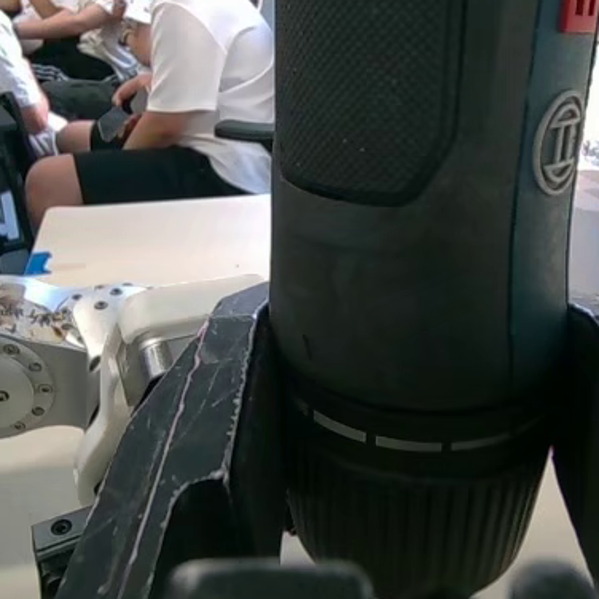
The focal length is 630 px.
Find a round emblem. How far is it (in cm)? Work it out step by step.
Position in the image: (559, 133)
Opposite edges: (550, 195), (563, 92)
Size in the image = √((563 − 550)² + (195 − 92)²) = 104 px
True size ≈ 1.1 cm
Depth = focal length × true size ÷ size in the image = 630 × 1.1 ÷ 104 = 6.7 cm
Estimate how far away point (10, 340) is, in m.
0.25
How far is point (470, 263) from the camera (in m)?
0.06
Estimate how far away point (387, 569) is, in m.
0.08
